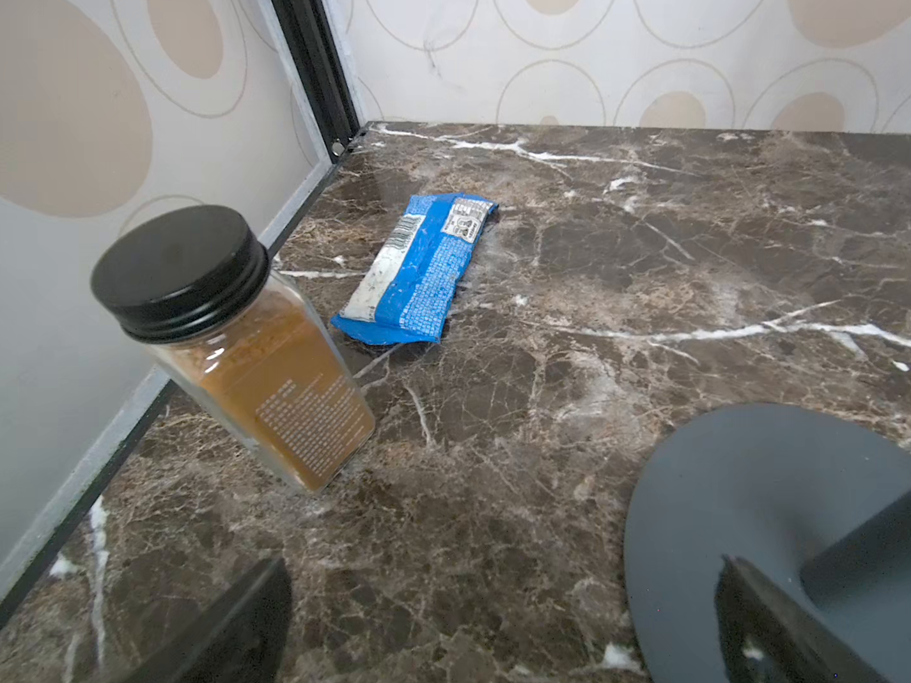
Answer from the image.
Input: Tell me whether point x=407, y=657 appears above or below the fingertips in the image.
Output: below
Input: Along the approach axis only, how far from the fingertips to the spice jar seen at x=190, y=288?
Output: 4.4 centimeters
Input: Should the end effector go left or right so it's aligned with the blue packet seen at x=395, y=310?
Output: left
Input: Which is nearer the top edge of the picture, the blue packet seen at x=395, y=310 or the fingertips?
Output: the blue packet seen at x=395, y=310
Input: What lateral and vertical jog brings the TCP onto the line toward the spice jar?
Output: left by 8.2 centimeters / up by 4.8 centimeters
